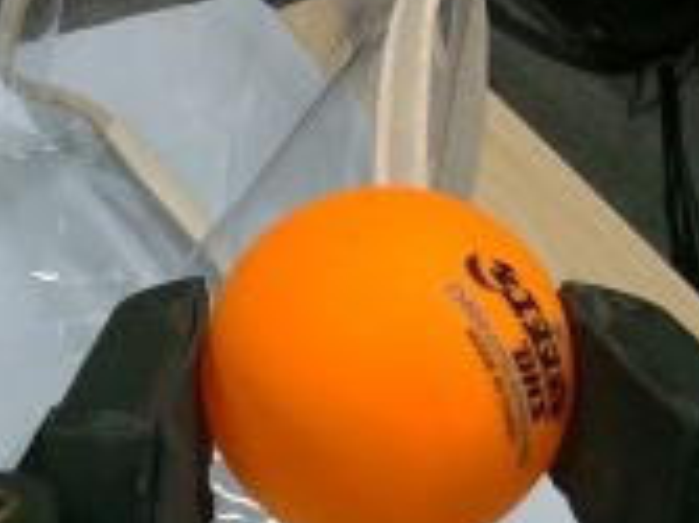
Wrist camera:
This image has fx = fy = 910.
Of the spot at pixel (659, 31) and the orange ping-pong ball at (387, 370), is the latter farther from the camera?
No

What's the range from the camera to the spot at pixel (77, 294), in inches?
~13.8 inches

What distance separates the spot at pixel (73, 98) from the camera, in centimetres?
~38.2 centimetres

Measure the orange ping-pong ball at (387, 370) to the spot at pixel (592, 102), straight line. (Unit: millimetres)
~1547 millimetres

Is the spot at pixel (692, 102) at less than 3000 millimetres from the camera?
Yes

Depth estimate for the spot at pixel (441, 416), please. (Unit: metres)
~0.070 metres

